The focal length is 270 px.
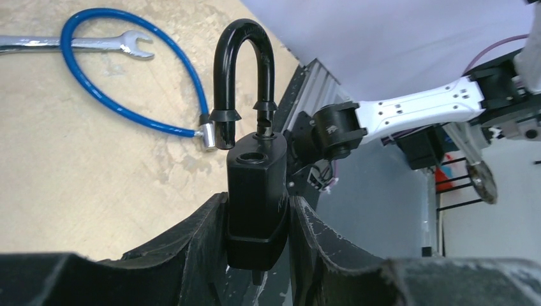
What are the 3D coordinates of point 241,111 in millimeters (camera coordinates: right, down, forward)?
(-62, -81, 510)

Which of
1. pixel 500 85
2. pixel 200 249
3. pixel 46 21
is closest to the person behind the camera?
pixel 200 249

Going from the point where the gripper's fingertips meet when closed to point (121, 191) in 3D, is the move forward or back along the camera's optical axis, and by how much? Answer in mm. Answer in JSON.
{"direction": "forward", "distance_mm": 193}

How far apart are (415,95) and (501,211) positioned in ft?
8.45

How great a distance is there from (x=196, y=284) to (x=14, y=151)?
33.3 centimetres

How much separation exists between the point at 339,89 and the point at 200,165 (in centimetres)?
47.7

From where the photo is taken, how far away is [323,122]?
450 millimetres

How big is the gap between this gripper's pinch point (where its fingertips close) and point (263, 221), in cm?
3.4

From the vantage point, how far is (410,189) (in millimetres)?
812

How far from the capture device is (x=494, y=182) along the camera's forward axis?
192.6 centimetres

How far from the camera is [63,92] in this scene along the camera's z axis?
0.34 meters

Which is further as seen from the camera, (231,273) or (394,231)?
(394,231)

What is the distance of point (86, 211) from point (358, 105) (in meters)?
0.40

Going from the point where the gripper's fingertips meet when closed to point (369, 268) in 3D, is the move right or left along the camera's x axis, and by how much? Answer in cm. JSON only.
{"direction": "right", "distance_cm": 2.1}

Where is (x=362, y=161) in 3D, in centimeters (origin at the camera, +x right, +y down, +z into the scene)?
(22.4, 1.6, 69.8)

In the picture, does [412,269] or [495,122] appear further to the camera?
[495,122]

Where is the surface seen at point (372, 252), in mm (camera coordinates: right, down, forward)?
(215, 215, 601)

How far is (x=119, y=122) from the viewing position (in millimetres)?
367

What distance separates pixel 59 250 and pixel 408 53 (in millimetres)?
720

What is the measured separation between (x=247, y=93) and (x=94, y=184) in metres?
0.31

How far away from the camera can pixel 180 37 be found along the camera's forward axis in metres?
0.48

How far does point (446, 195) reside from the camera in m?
2.33

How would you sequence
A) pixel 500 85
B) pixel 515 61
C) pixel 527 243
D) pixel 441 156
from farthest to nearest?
pixel 527 243 → pixel 441 156 → pixel 500 85 → pixel 515 61

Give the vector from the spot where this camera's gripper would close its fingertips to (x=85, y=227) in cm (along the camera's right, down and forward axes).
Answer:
(-20.6, 5.8, 15.7)

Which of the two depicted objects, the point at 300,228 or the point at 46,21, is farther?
the point at 46,21

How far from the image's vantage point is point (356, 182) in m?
0.65

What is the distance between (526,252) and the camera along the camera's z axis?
2.04 m
